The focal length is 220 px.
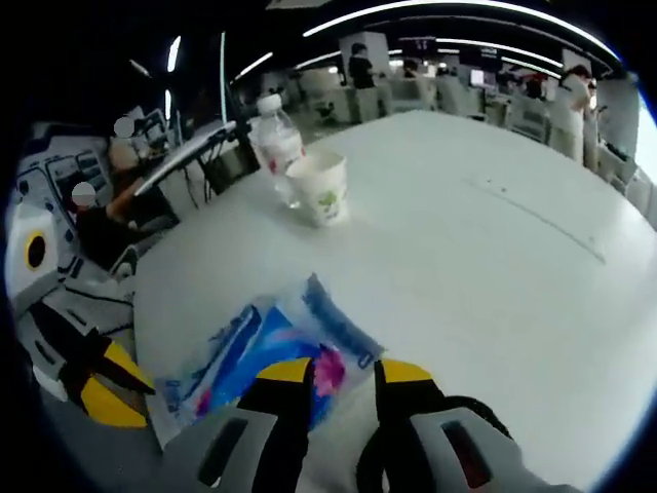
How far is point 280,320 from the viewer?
14.7 centimetres

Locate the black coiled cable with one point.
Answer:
[482,410]

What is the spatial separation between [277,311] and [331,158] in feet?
0.661

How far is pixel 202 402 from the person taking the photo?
0.425ft

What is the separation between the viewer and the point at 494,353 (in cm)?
13.4

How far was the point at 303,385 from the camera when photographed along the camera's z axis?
2.98 inches

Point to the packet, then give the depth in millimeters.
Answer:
[262,358], 143 millimeters

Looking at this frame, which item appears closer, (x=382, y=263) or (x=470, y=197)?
(x=382, y=263)

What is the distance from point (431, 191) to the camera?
11.85 inches

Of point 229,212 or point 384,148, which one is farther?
point 384,148

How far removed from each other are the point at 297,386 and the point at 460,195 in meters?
0.323

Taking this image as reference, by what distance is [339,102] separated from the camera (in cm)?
306.6

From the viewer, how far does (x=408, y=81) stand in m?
1.765

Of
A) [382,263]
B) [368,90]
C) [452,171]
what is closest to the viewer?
[382,263]

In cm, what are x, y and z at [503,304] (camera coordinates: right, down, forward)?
(15.8, 4.5, 16.0)

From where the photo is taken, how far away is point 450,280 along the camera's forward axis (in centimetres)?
19.3

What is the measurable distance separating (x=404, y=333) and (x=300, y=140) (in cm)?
27.0

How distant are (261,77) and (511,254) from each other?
15.355 ft

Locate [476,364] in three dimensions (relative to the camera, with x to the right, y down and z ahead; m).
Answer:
(0.111, 0.086, 0.133)
